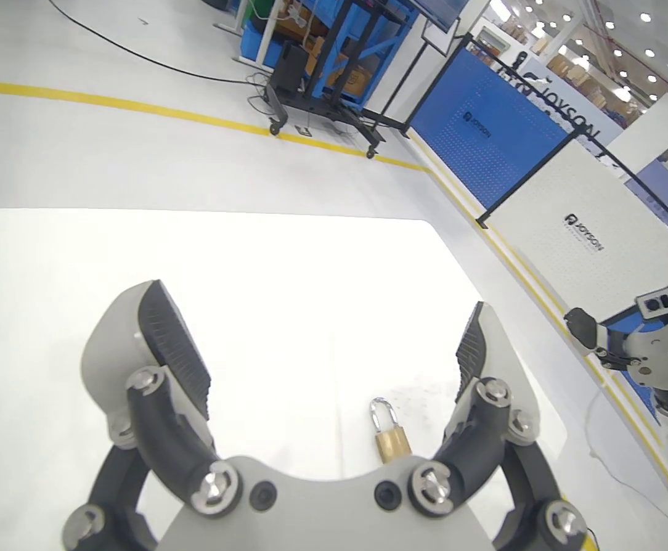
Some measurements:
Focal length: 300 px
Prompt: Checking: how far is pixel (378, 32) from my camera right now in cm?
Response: 281.0 cm.

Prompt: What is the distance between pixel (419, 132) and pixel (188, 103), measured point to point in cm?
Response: 265.7 cm.

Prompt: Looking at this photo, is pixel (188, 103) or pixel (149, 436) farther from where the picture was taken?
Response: Pixel (188, 103).

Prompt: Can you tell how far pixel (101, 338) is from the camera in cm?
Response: 8.0 cm.

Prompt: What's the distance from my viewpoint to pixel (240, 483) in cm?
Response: 5.7 cm.

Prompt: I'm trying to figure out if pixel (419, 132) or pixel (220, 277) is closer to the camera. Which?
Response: Pixel (220, 277).

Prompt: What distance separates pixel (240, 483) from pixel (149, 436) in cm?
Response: 2.6 cm.

